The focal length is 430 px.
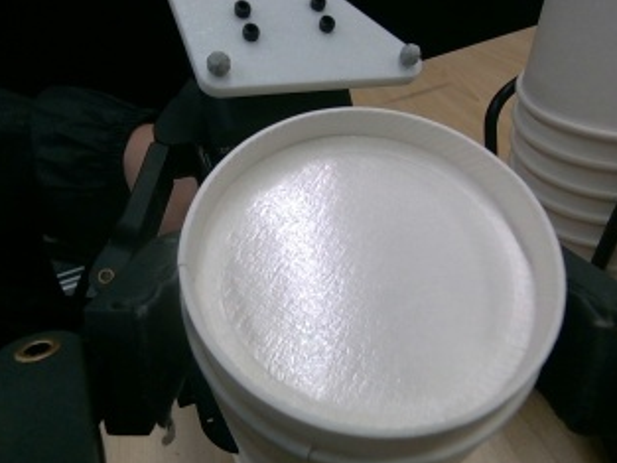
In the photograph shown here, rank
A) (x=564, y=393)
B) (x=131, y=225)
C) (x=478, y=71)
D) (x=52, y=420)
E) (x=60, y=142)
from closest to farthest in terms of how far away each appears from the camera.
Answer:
1. (x=52, y=420)
2. (x=564, y=393)
3. (x=131, y=225)
4. (x=60, y=142)
5. (x=478, y=71)

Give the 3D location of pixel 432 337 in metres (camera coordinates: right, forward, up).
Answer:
(0.021, 0.070, -0.018)

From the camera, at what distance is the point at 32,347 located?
0.066 meters

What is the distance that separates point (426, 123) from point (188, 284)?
57 millimetres

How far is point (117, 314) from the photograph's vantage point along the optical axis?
0.214 ft

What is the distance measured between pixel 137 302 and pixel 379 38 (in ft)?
0.307

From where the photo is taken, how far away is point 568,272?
0.078m

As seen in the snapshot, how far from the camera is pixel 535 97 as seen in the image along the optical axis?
178 millimetres

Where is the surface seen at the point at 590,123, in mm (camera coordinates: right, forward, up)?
(106, 159, 41)

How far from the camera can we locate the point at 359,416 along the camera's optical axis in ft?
0.206

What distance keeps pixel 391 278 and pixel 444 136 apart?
33 millimetres

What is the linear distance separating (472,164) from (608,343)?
1.54 inches

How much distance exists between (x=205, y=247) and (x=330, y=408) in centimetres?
3.5

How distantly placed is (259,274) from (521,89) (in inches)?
6.67

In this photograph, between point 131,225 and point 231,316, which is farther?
point 131,225

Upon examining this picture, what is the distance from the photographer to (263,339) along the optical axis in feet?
0.228

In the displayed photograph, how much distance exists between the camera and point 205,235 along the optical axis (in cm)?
7.8

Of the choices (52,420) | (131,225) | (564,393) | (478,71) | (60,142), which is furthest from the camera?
(478,71)

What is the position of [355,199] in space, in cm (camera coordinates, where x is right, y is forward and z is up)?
(0.9, 8.5, 0.6)

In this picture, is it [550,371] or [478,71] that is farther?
[478,71]

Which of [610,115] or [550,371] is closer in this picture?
[550,371]

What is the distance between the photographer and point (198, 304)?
7.0cm

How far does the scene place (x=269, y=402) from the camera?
0.188 feet
